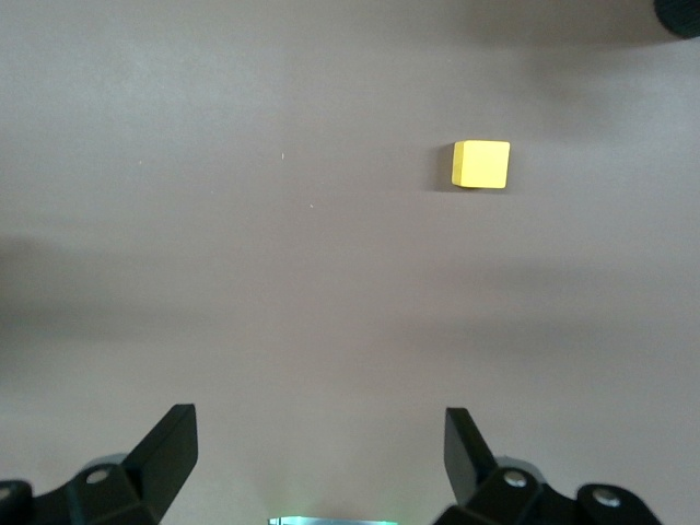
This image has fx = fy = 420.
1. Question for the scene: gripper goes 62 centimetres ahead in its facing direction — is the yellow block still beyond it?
no
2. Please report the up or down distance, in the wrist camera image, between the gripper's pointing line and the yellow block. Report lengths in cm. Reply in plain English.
Aligning the fingers with the yellow block, as seen in the wrist camera, takes a vertical move of 13.3 centimetres up.
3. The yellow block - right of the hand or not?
yes
